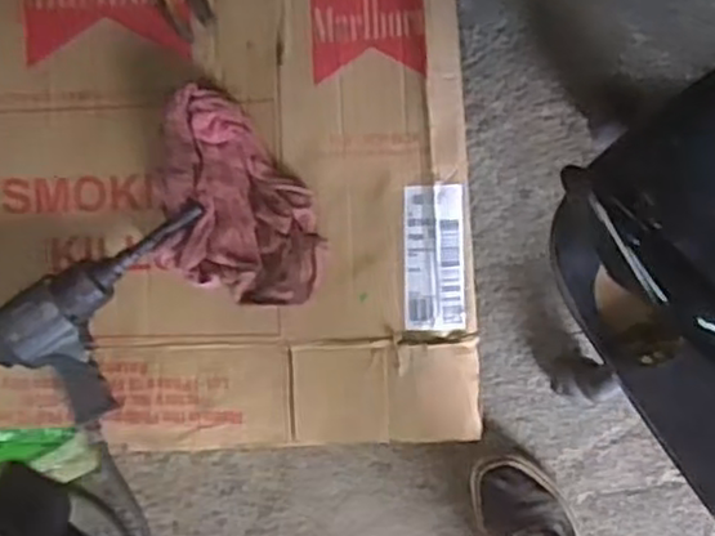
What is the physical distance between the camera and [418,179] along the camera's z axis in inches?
43.00

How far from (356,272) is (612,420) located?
14.65 inches

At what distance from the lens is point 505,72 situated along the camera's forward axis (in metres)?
1.11

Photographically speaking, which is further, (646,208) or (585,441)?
(585,441)

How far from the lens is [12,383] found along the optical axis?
1215 mm

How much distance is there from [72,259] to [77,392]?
0.17m

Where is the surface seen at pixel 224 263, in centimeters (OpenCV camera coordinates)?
(-16.7, -0.6, 113.2)

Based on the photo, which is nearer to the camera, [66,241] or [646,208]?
[646,208]

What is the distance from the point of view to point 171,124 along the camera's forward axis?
3.687 ft

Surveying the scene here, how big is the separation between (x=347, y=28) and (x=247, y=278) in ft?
1.10

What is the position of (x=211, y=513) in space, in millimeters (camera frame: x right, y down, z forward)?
(-191, 323, 1184)

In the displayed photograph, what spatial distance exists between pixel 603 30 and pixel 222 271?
1.855 feet

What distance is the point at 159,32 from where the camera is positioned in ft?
3.84

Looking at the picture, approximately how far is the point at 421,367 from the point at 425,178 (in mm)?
235

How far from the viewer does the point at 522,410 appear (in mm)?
1114

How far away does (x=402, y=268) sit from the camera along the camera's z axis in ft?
3.63

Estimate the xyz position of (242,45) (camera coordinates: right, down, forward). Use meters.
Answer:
(-0.146, -0.284, 1.145)

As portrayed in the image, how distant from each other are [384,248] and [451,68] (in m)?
0.23

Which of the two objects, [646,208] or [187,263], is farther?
[187,263]

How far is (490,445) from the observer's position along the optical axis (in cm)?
111.2

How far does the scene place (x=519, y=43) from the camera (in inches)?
43.69
